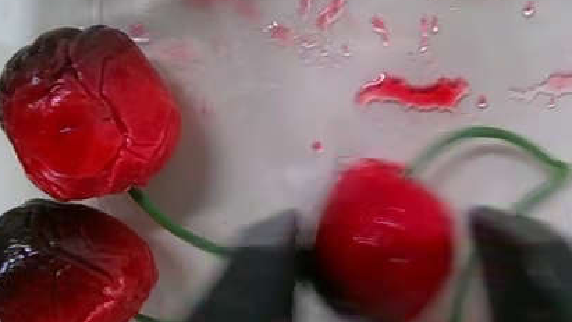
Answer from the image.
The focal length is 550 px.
(1) I'd like to know the width of the dark cherry seen at (89,116). [cm] No need to be exact.
Solution: 3 cm
(2) I'd like the distance from the camera to the red cherry seen at (61,276). [cm] No need to be exact.
Solution: 10 cm
(3) Find the real distance, not the image one, between the dark cherry seen at (89,116) and the red cherry seen at (61,276). [cm] No need to be exact.
Solution: 3 cm
(4) Guess how far the dark cherry seen at (89,116) is from the lens. [cm] No need to be exact.
Solution: 9 cm
